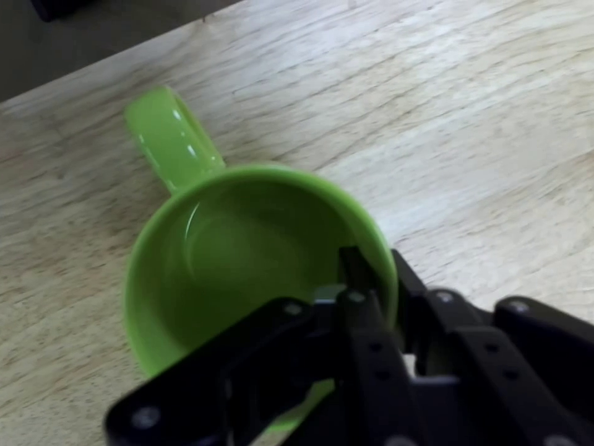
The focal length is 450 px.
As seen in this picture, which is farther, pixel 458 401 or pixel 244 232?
pixel 244 232

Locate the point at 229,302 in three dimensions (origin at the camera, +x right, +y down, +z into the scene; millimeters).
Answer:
(-32, 37, 213)

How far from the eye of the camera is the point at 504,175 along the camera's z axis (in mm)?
245

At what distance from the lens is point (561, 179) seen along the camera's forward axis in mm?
249

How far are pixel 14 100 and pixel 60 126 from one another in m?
0.02

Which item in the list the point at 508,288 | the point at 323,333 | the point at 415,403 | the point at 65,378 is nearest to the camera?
the point at 415,403

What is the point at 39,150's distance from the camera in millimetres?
213

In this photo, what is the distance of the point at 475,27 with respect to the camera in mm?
230

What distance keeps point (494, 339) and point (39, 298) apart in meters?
0.21

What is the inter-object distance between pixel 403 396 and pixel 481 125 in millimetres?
193

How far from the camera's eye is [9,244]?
21.8 cm

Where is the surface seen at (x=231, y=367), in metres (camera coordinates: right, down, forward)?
(-0.014, 0.031, 0.097)

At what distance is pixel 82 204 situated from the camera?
0.22 m

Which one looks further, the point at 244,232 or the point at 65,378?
the point at 65,378

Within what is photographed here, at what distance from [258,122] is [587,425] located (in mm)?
181

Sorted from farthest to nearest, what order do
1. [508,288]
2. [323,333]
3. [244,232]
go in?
[508,288] > [244,232] > [323,333]

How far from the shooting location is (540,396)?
81 mm

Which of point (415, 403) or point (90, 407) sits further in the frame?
point (90, 407)

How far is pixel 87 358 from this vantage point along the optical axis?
23.2 centimetres

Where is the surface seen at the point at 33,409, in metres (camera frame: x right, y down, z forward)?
(-0.136, 0.096, 0.232)

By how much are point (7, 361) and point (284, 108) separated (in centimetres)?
18.8

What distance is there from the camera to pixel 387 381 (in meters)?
0.09

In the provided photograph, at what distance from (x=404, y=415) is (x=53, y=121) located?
205mm
